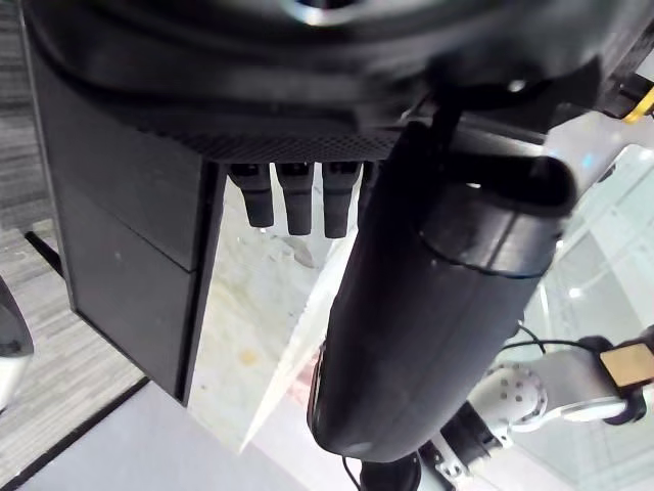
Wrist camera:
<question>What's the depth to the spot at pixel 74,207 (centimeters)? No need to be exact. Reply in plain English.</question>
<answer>I'd estimate 54 centimetres.</answer>
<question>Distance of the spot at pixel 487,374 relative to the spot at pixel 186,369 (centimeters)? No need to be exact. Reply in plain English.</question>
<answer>54 centimetres</answer>
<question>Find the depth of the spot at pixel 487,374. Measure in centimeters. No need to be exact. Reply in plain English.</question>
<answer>The depth is 34 centimetres.</answer>
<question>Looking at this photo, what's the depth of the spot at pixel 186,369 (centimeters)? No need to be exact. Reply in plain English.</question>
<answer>Around 60 centimetres.</answer>
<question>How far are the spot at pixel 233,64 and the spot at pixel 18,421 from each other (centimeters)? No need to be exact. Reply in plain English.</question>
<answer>Roughly 155 centimetres in a straight line.</answer>
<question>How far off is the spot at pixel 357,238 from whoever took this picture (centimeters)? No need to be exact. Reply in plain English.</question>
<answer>Its depth is about 7 centimetres.</answer>
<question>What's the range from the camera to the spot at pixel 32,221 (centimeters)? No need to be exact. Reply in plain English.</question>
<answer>It's about 77 centimetres away.</answer>
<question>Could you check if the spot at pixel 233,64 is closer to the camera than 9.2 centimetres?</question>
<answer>Yes.</answer>
